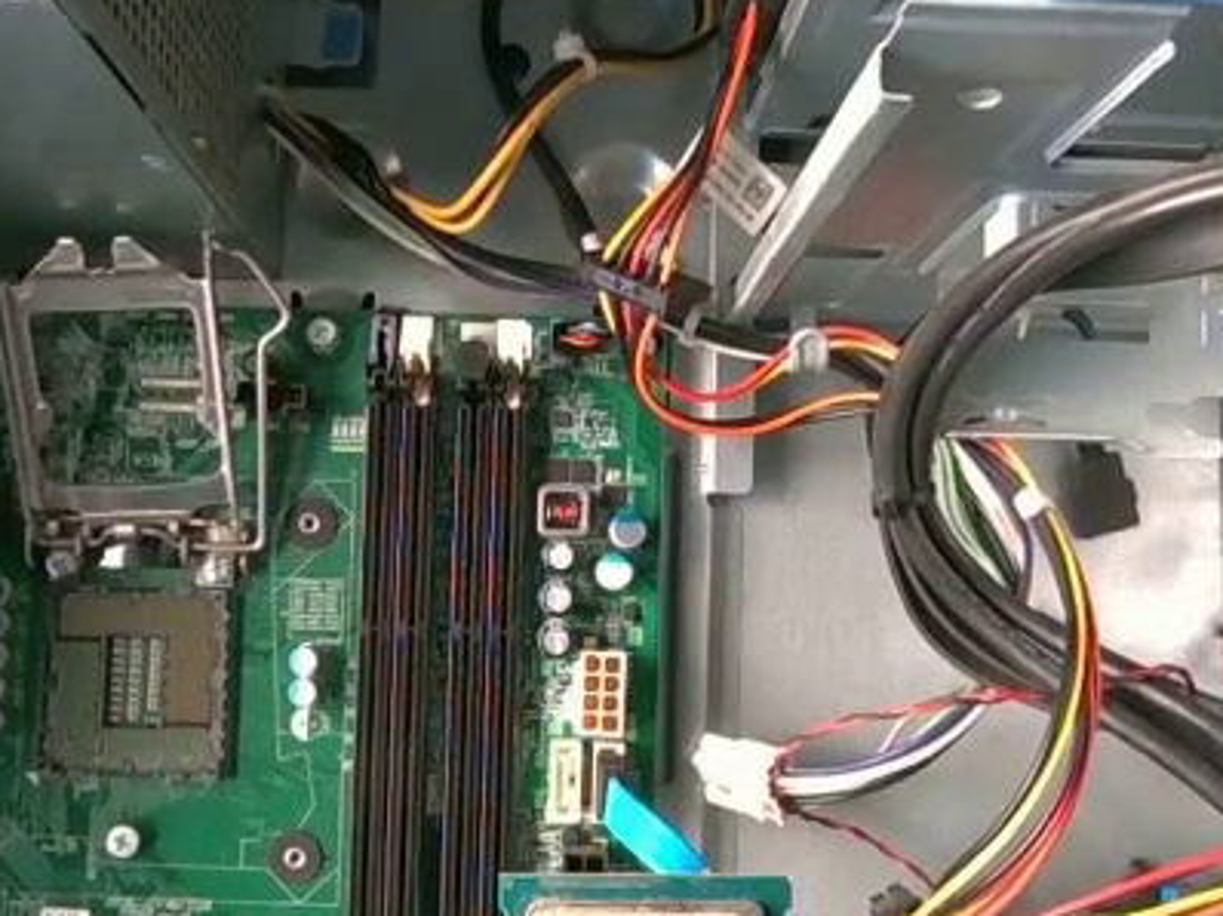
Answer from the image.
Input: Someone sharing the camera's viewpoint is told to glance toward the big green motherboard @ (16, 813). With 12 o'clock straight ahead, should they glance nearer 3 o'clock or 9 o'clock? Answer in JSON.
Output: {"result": "9 o'clock"}
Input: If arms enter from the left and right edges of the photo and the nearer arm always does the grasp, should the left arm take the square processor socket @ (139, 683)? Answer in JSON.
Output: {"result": "yes"}
